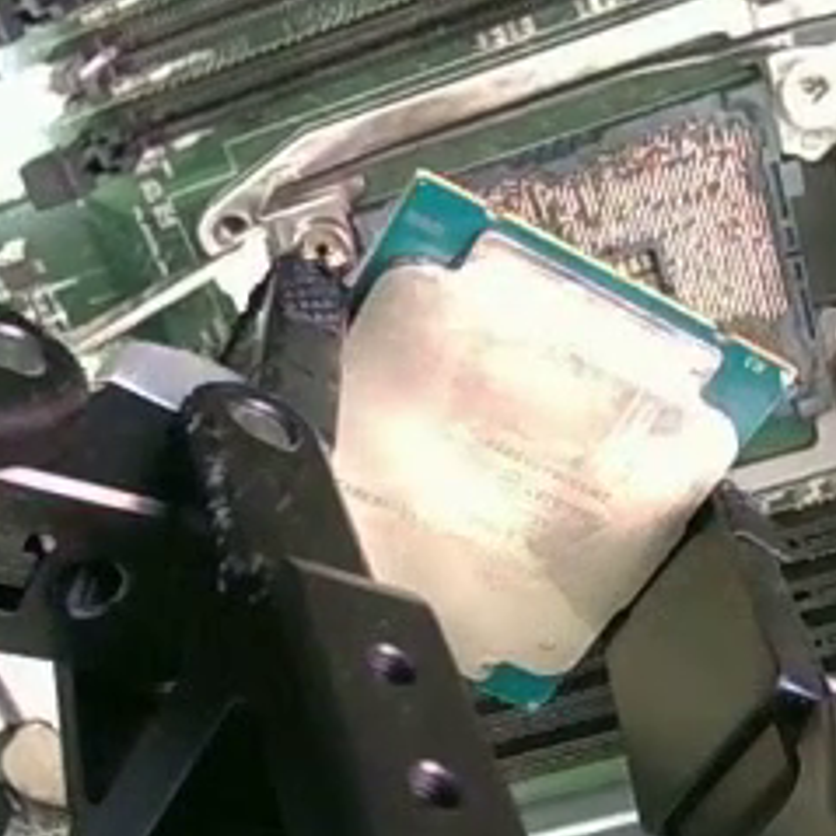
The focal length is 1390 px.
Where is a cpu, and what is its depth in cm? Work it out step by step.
Pixel: (522, 411)
Endpoints: (351, 287), (663, 552)
Apparent size = √((663 - 351)² + (552 - 287)²) = 409 px
True size ≈ 4.4 cm
Distance from the camera = focal length × true size / apparent size = 1390 × 4.4 / 409 = 15.0 cm
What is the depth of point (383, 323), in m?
0.136
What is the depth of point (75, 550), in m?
0.103
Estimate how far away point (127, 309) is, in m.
0.206
